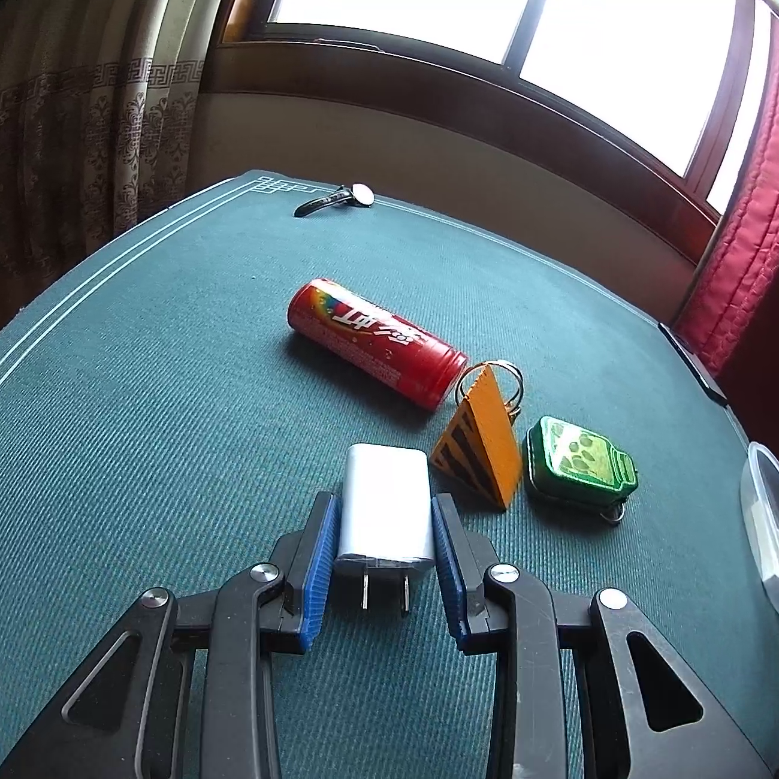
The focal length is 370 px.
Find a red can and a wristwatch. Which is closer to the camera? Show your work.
Red can: pixel (375, 340), depth ≈ 16.8 cm
Wristwatch: pixel (339, 198), depth ≈ 34.1 cm
Comparison: 16.8 < 34.1
Closer to the camera: red can
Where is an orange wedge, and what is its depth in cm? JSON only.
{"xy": [480, 441], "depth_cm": 13.7}
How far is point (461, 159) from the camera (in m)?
0.515
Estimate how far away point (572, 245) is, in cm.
57.6
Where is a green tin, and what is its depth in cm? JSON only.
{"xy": [579, 466], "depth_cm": 15.3}
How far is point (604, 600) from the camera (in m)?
0.062
